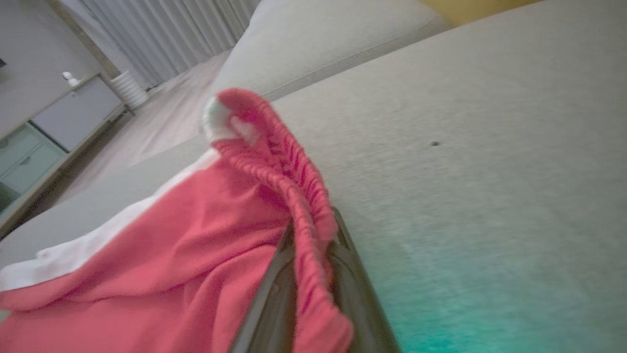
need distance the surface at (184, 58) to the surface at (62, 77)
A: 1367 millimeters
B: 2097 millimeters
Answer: A
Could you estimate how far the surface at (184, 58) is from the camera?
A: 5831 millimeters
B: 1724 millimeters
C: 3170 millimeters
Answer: C
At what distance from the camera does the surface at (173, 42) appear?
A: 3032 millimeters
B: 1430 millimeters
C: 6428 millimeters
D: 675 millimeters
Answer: A
